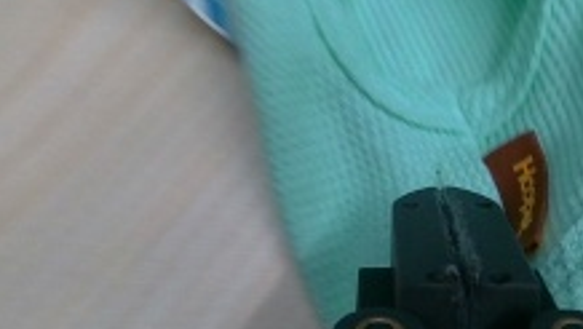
(1) how far is it the surface at (461, 242) to the surface at (576, 209)
Use centimetres. Leave out the unit.
Solution: 2.6
(2) How far is it from the surface at (311, 70) over to the surface at (480, 191) (centimetres)? Leave out the unit.
Solution: 4.0
(3) How much distance lies between the surface at (172, 183) and the surface at (533, 279), point to point (centimetres)? Leave out the unit.
Solution: 9.2
(4) What depth would a depth sensor at the camera report for the surface at (311, 70) (centimetres)? Leave out the unit.
Solution: 11.4
